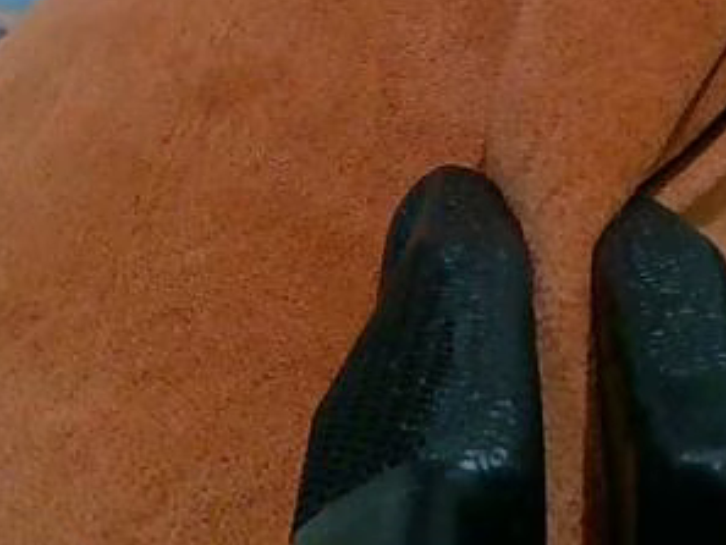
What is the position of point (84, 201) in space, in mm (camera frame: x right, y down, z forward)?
(-35, -9, 129)

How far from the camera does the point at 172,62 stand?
0.134 meters

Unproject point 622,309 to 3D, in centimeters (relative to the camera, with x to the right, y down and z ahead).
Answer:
(2.0, 0.3, 7.5)

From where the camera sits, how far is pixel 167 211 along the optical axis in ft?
0.405

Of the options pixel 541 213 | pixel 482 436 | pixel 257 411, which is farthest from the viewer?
pixel 257 411

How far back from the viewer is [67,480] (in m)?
0.113

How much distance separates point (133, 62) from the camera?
0.138 meters

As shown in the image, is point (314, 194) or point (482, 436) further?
point (314, 194)

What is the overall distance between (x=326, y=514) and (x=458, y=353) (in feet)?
0.046

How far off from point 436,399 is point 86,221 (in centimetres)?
7.3

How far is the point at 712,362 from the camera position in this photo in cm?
6.8

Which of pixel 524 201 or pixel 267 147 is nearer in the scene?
pixel 524 201

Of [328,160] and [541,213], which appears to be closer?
[541,213]

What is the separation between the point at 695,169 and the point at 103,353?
0.069 m

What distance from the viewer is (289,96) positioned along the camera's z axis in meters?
0.123

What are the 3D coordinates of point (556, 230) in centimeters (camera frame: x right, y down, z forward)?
(1.7, -0.4, 8.4)

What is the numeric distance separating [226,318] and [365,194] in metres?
0.021

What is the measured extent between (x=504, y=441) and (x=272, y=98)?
2.79 inches

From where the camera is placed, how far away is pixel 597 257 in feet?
0.268

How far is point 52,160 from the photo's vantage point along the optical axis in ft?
0.444

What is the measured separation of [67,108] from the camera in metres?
0.139

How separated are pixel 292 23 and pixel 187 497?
59 millimetres

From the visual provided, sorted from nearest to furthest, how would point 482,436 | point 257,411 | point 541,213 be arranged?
1. point 482,436
2. point 541,213
3. point 257,411
